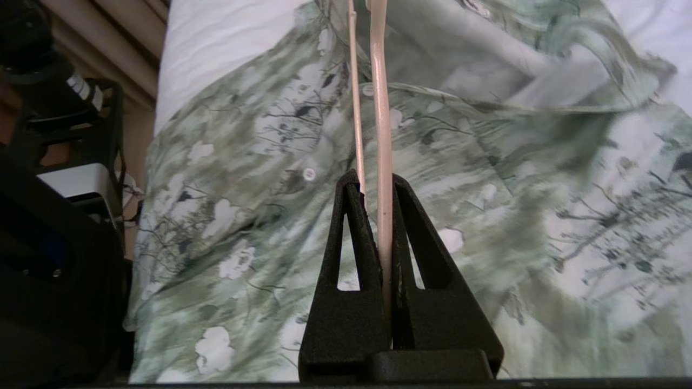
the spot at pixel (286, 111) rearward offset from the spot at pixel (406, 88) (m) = 0.062
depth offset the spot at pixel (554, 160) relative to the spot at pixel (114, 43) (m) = -1.160
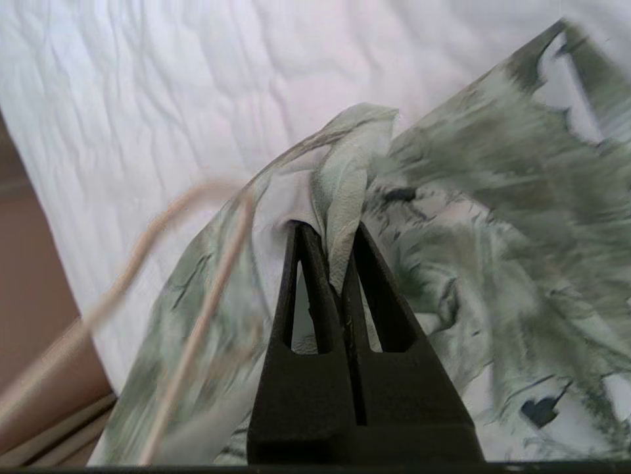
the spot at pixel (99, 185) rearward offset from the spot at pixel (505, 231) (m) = 0.311
